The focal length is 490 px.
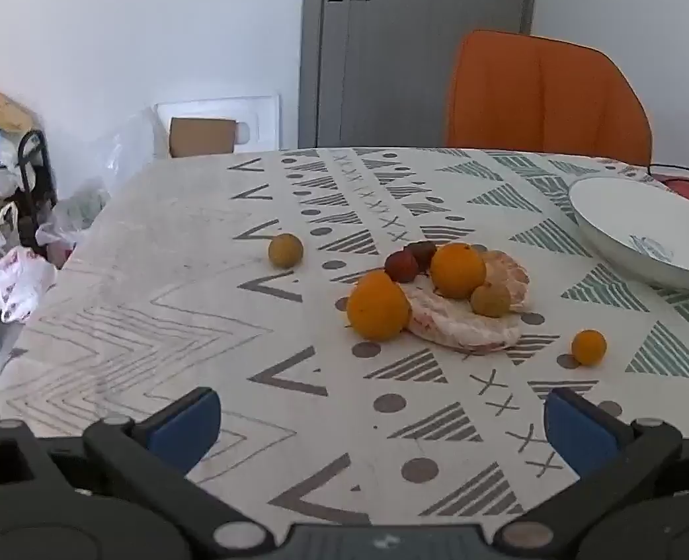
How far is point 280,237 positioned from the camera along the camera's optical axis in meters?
0.37

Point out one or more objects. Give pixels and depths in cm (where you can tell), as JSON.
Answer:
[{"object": "white bowl", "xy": [658, 232], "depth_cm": 44.5}, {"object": "table", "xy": [192, 297], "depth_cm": 33.7}, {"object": "orange chair", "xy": [545, 98], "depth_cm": 88.3}, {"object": "brown longan", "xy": [490, 298], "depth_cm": 32.1}, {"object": "red fruit", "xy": [401, 265]}]

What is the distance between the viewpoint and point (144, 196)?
0.48 metres

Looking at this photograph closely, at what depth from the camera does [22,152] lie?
1408 mm

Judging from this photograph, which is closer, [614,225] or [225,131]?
[614,225]

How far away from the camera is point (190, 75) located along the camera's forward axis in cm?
158.7

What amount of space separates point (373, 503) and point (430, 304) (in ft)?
0.48

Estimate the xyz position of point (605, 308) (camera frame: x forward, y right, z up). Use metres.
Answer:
(0.341, 0.199, -0.022)

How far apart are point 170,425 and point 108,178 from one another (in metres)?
1.68

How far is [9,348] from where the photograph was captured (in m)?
1.25

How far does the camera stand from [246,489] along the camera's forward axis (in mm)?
213

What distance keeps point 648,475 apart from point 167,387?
250 millimetres

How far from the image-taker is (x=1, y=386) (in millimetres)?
249

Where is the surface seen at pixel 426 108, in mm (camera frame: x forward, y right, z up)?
(1782, 305, 653)

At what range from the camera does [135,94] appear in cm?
157.9

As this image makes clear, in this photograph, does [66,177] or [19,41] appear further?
[66,177]

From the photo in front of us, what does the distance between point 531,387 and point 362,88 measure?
1.63 meters

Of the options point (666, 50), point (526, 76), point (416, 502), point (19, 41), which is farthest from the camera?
point (19, 41)
